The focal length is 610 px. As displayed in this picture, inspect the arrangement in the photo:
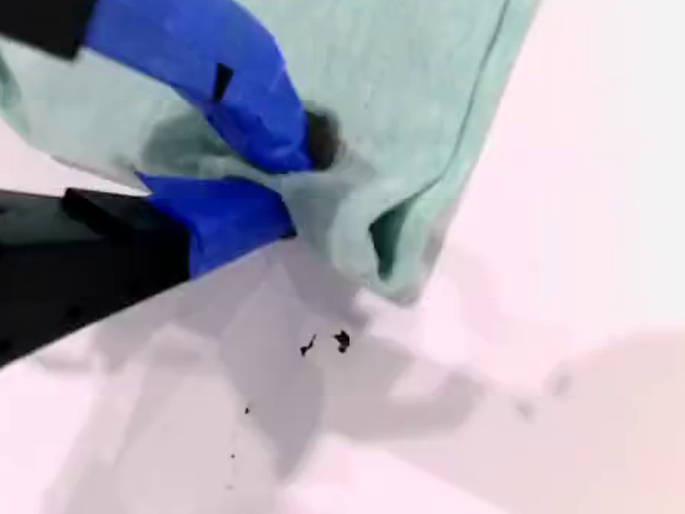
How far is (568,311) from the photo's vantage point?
2.88 inches

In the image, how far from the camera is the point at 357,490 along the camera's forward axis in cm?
8.7

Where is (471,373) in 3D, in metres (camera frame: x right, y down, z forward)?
(0.017, 0.015, 0.079)

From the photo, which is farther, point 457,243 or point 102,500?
point 102,500

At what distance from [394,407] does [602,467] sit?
0.03m

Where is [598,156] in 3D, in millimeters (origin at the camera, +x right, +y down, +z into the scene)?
(30, -12, 72)

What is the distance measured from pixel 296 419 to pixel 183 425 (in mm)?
26

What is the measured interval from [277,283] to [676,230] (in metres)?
0.06

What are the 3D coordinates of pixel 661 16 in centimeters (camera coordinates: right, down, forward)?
(3.6, -2.8, 6.9)

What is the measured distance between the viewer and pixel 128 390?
0.382 ft

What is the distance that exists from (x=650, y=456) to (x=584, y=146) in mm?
36

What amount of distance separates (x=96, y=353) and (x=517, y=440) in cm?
8.7

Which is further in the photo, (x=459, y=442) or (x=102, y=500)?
(x=102, y=500)

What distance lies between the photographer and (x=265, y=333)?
9.8cm

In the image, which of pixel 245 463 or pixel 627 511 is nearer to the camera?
pixel 627 511

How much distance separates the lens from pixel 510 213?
0.257ft

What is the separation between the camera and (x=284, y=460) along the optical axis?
0.09 metres

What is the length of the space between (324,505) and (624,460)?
0.04 meters

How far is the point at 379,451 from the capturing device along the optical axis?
86 mm

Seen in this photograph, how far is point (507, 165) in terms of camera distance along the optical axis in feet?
0.26

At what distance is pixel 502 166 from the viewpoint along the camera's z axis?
0.263 feet
